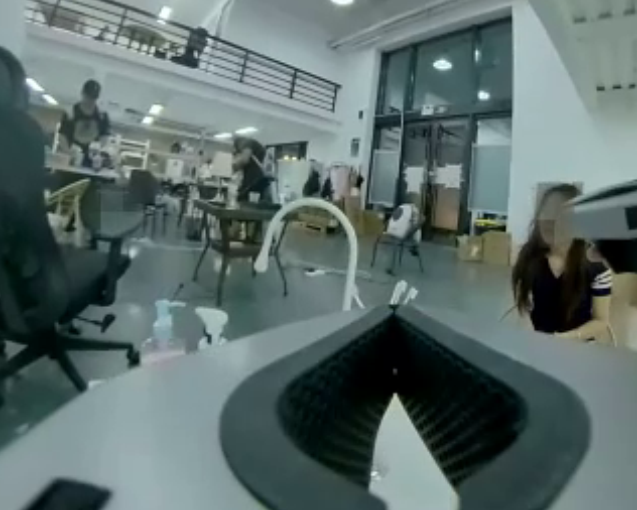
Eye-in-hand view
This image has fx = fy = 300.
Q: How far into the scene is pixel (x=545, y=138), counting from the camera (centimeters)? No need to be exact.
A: 343 centimeters
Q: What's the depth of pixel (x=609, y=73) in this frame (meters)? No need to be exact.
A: 2.13 meters
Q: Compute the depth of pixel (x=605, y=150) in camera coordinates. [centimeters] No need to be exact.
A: 280 centimeters
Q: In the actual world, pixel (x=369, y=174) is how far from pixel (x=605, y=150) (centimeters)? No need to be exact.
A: 467 centimeters
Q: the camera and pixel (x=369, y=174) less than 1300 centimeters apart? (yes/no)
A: yes
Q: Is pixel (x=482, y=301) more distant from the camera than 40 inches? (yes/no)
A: yes
